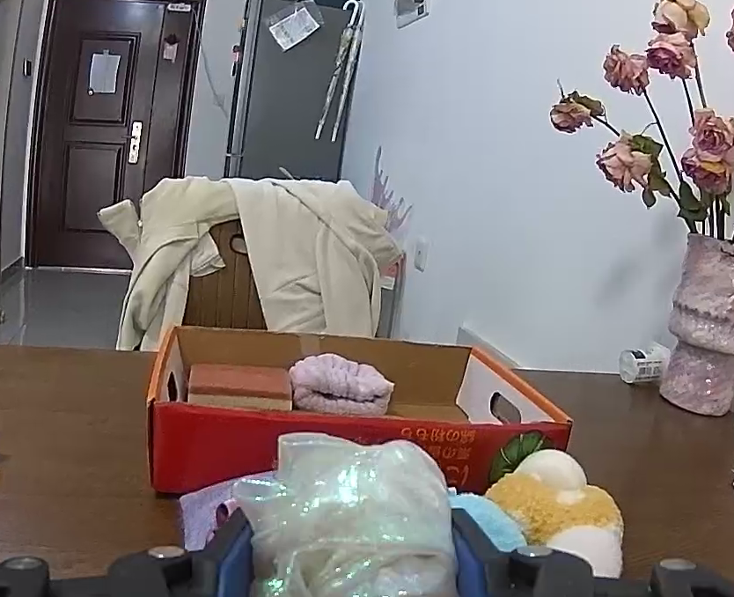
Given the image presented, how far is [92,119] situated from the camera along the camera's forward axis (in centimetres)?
440.5

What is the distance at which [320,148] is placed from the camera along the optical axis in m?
3.201

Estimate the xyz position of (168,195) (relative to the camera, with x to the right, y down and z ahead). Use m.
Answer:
(-0.389, -0.207, 1.252)

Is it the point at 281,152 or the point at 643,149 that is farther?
the point at 281,152

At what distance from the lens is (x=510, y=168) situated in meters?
1.602

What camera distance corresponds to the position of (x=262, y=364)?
2.183 ft

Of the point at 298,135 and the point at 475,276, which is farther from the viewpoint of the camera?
the point at 298,135

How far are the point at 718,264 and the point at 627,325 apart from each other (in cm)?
36.7

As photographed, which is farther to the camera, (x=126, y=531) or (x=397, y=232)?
(x=397, y=232)

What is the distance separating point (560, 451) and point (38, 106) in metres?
4.793

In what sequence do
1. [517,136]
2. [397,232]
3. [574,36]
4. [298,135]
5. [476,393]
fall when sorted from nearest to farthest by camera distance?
[476,393]
[574,36]
[517,136]
[397,232]
[298,135]

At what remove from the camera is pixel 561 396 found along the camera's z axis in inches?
31.90

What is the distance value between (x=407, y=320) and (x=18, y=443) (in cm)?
178.7

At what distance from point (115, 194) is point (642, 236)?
13.889 feet

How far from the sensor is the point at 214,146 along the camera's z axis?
465.3 cm

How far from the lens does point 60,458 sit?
47.6 centimetres

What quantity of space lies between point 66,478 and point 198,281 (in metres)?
0.830

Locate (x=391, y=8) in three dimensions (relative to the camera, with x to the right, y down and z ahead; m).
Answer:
(0.106, -1.246, 2.630)

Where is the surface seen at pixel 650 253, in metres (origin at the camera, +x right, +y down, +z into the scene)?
(0.498, -0.087, 1.083)

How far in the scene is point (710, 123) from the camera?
0.693 m

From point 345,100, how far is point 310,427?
291.1cm

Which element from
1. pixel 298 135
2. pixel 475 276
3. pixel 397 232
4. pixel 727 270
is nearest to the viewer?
pixel 727 270

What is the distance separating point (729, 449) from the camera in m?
0.692
